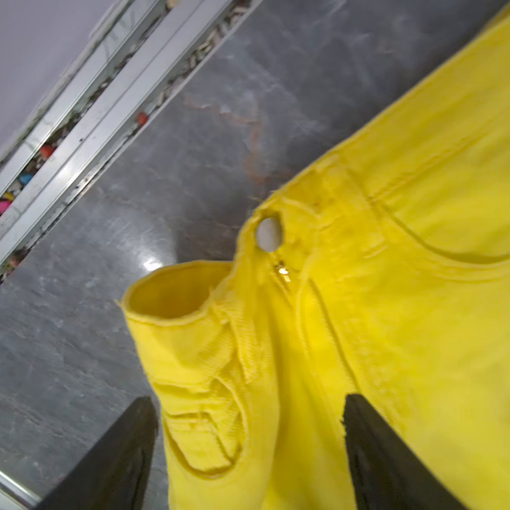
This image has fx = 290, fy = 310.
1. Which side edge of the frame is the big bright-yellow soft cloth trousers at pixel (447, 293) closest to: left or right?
right
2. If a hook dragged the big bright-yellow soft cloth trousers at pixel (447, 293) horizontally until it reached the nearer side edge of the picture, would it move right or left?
right
